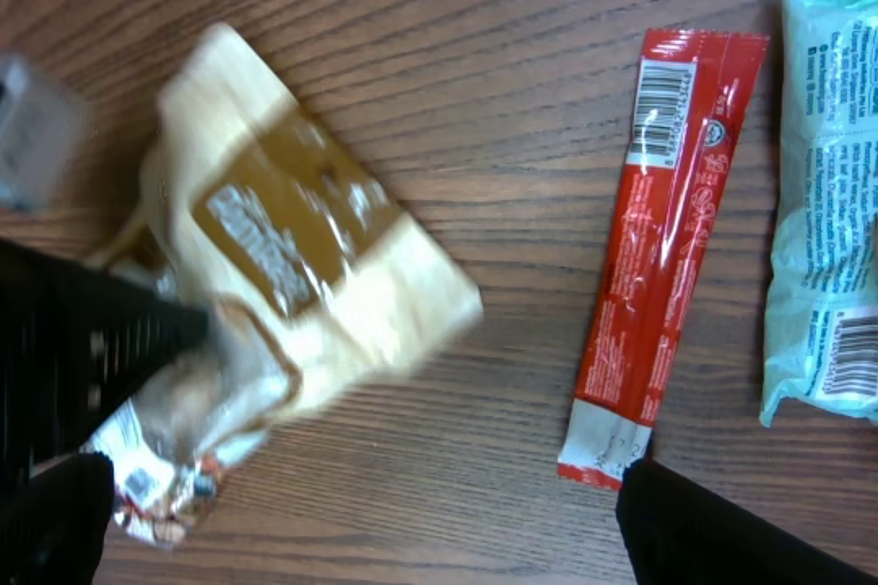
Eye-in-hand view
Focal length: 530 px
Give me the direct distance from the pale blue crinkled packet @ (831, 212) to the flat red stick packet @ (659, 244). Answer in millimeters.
43 mm
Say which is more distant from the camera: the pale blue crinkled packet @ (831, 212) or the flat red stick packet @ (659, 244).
The flat red stick packet
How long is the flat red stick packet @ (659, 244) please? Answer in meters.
0.154 m
